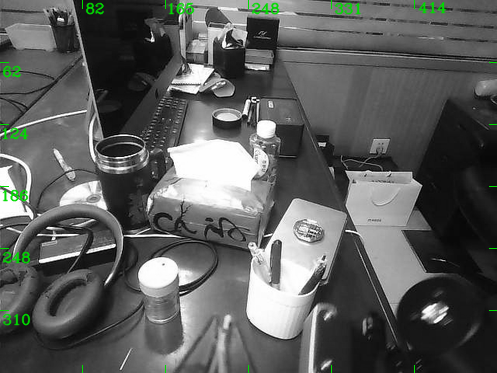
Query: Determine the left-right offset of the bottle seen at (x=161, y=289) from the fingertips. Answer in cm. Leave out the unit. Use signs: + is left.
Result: 11.3
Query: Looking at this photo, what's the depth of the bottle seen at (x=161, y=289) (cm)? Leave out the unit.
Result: 45.1
